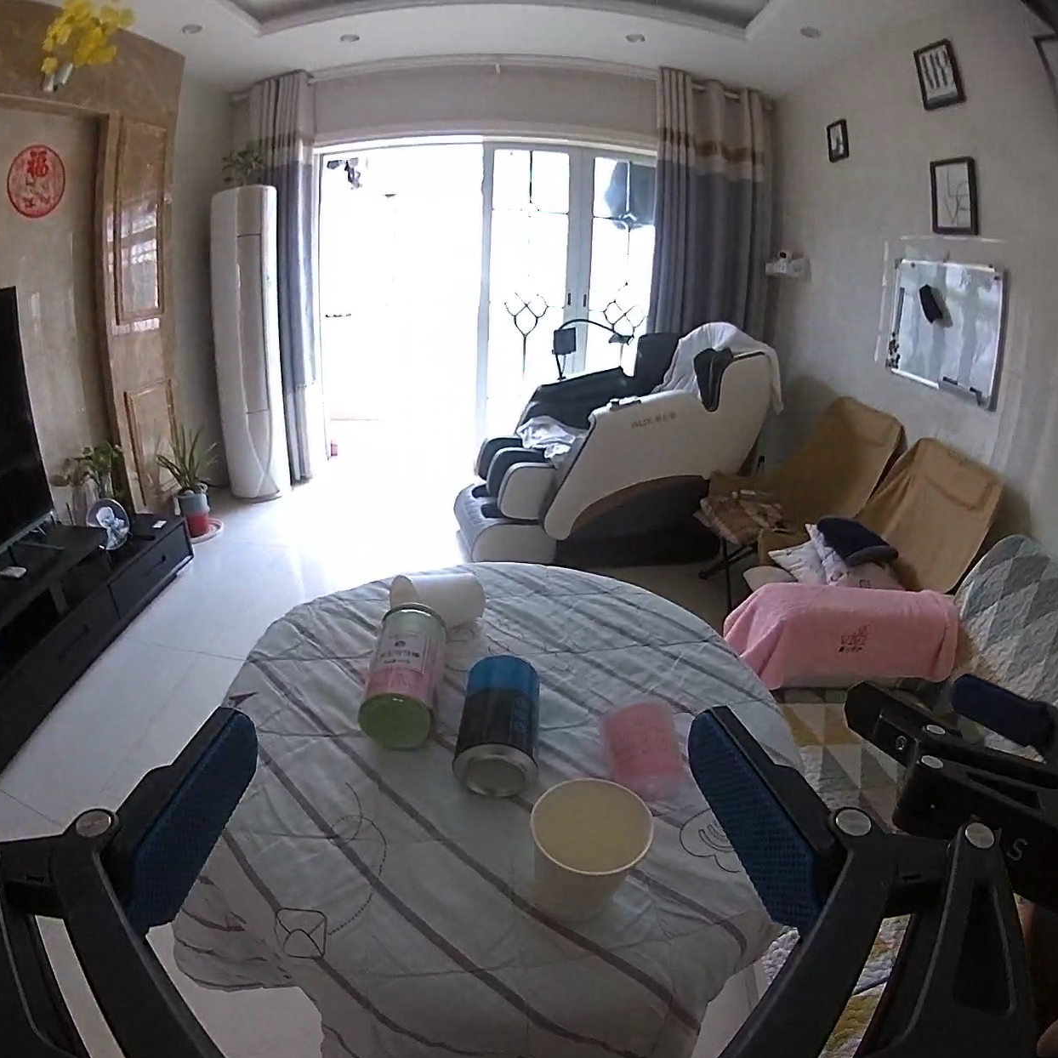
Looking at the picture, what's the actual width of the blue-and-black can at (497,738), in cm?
around 6.0 cm

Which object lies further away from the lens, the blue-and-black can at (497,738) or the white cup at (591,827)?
the blue-and-black can

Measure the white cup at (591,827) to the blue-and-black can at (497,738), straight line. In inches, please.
around 4.5 in

